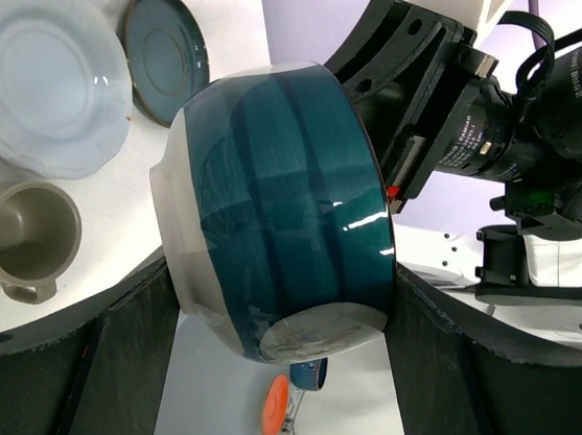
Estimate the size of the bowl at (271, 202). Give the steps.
Real span: about 9.3 cm
Edge pixels: (237, 74), (309, 359)
Apparent span = sqrt((309 - 237)^2 + (359 - 74)^2) = 294 px
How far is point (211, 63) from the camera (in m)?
0.526
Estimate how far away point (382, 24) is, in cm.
19.7
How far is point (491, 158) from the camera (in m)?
0.235
